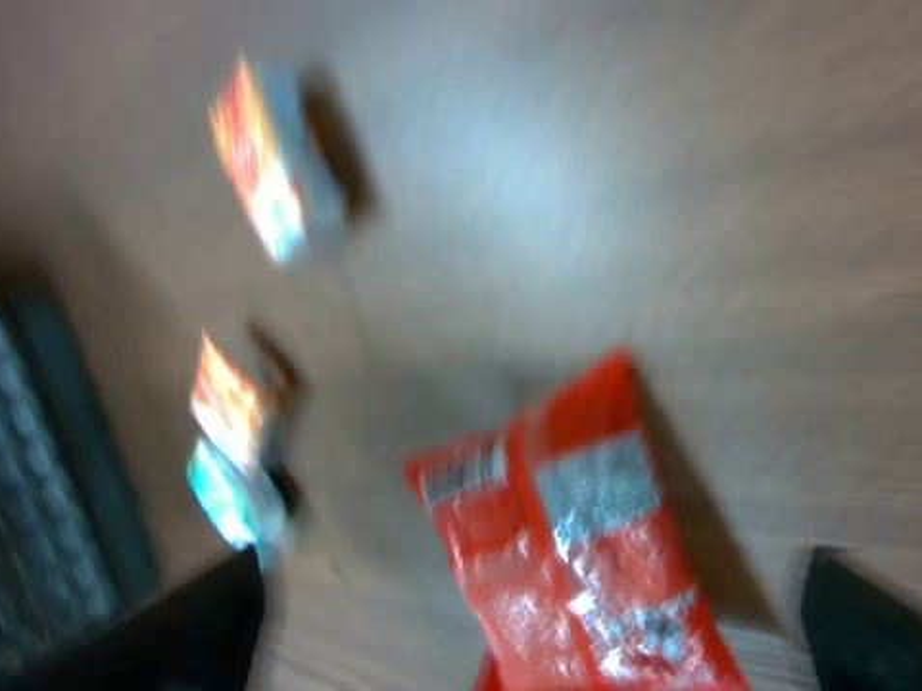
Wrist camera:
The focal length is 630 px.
Estimate the left/right move needed to align the gripper with the barcode located at (477, 471). Reply in plain English. 2.3 cm left.
What depth does the camera see the barcode located at (477, 471) at? Reply in plain English. About 24.3 cm from the camera.
